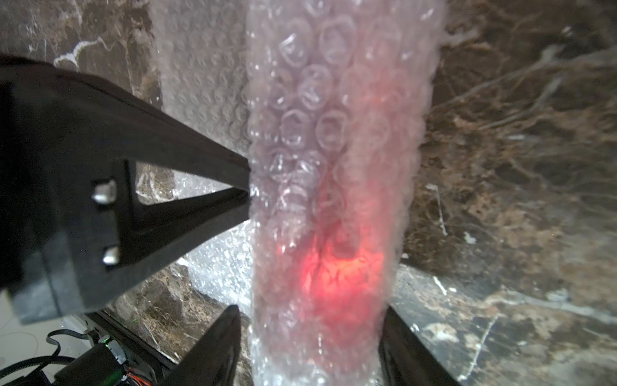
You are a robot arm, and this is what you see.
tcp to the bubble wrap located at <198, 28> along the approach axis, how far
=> 98mm.
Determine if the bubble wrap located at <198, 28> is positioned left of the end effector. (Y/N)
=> Y.
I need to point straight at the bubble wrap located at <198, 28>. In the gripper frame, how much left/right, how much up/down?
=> Left by 69mm, up by 112mm.
